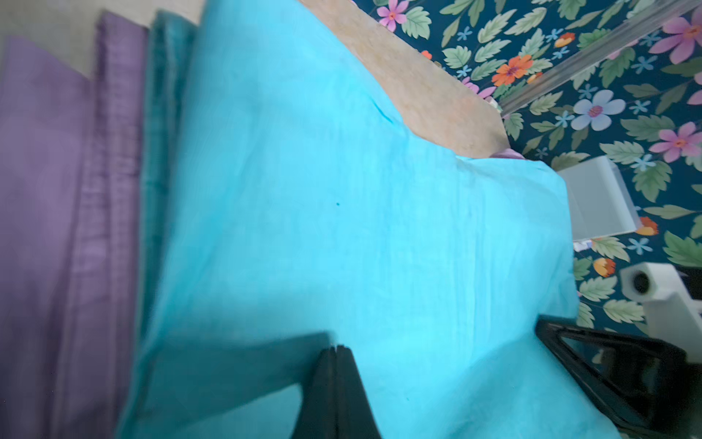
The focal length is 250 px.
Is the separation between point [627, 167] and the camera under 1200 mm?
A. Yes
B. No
A. Yes
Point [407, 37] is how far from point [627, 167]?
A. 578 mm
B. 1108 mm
A. 578 mm
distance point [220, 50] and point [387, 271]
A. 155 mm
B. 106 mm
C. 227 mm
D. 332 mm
B. 106 mm
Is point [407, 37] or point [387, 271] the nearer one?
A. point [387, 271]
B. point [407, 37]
A. point [387, 271]
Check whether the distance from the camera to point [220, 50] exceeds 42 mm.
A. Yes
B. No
A. Yes
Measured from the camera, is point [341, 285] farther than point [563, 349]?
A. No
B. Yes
A. No
